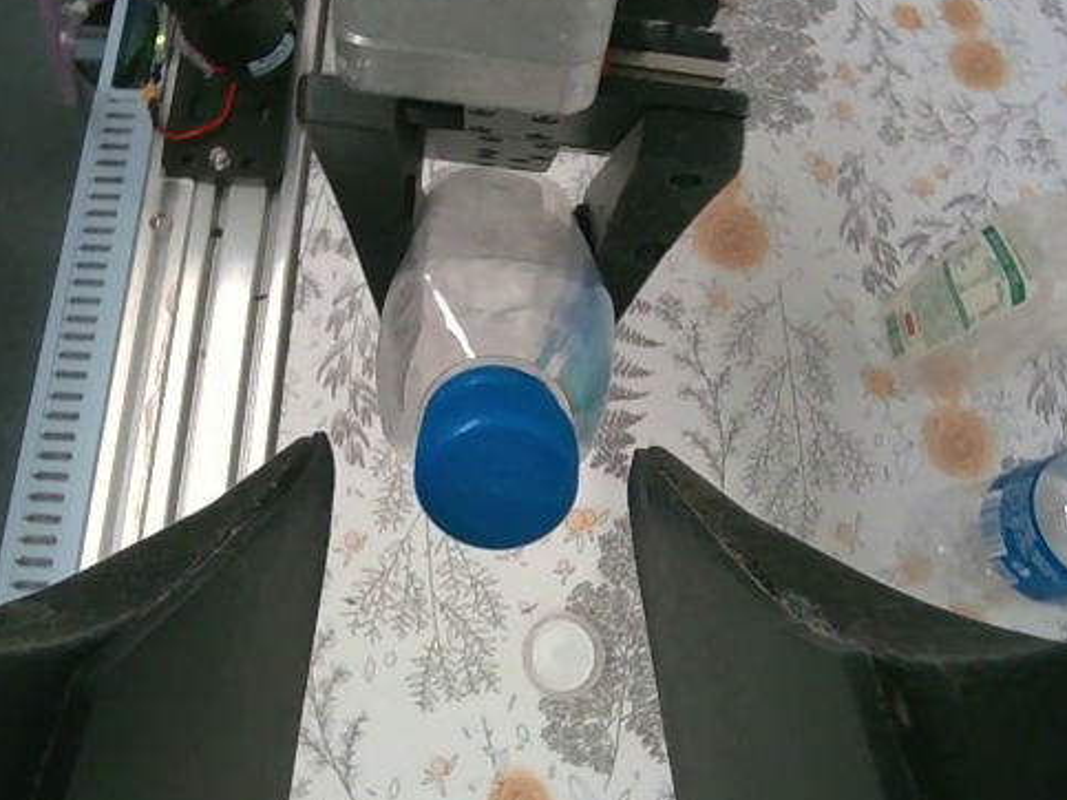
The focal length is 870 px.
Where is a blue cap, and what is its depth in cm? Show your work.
Location: (498, 449)
Edges: (491, 546), (504, 368)
Size in pixels = sqrt((504 - 491)**2 + (546 - 368)**2) = 178 px
Physical size ~ 3.4 cm
Distance from the camera = focal length * physical size / size in pixels = 870 * 3.4 / 178 = 16.6 cm
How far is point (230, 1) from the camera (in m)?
0.450
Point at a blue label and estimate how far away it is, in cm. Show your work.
Location: (1019, 549)
Edges: (1006, 473), (1053, 599)
Size in pixels = sqrt((1053 - 1006)**2 + (599 - 473)**2) = 134 px
Physical size ~ 5.6 cm
Distance from the camera = focal length * physical size / size in pixels = 870 * 5.6 / 134 = 36.4 cm
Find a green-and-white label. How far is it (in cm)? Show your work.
Location: (979, 279)
Edges: (935, 264), (969, 331)
Size in pixels = sqrt((969 - 935)**2 + (331 - 264)**2) = 75 px
Physical size ~ 3.8 cm
Distance from the camera = focal length * physical size / size in pixels = 870 * 3.8 / 75 = 44.1 cm
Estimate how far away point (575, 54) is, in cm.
12.9
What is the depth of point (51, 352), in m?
0.476
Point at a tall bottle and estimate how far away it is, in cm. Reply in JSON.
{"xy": [1057, 266], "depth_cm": 37.2}
